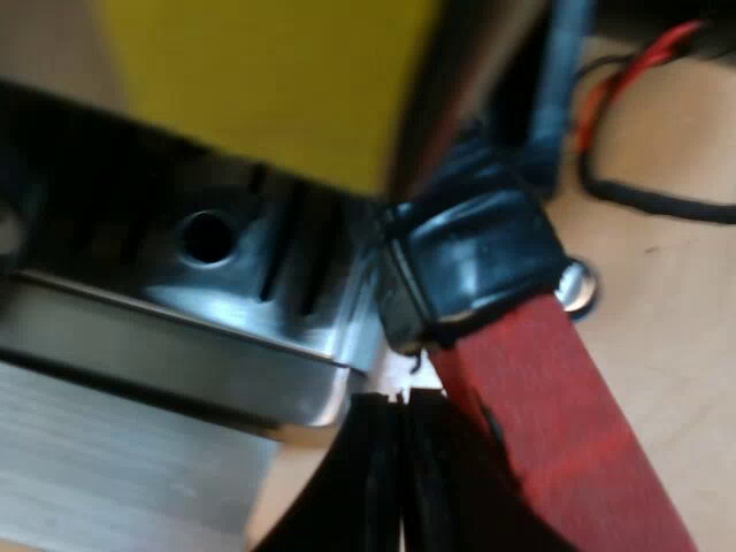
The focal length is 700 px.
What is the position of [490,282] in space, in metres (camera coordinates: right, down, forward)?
(0.021, -0.002, 0.128)

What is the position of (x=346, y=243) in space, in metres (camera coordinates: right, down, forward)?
(-0.011, -0.018, 0.250)

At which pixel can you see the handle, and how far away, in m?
(529,368), 0.125 m

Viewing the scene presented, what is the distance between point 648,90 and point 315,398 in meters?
0.244

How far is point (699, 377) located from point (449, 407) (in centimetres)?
25.6

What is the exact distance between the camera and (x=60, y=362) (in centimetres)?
22.9

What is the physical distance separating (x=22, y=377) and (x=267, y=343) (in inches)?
3.07

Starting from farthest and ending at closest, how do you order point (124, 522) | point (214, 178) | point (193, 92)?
point (214, 178)
point (124, 522)
point (193, 92)

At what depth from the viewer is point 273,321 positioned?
23.8 cm

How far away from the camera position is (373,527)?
7.8 centimetres

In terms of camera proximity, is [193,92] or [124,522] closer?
[193,92]

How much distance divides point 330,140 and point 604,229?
0.293 metres

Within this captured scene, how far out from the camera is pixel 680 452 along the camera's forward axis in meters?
0.314

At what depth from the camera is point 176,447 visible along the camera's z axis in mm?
228

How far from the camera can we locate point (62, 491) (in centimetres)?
21.9

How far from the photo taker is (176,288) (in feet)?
0.772

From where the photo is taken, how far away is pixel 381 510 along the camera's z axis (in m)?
0.084

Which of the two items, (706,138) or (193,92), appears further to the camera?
(706,138)

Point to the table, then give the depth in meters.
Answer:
(679, 380), 0.322 meters

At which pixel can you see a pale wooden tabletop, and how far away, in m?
(679, 345), 0.326 m

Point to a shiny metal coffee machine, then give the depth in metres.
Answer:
(138, 334), 0.233 metres
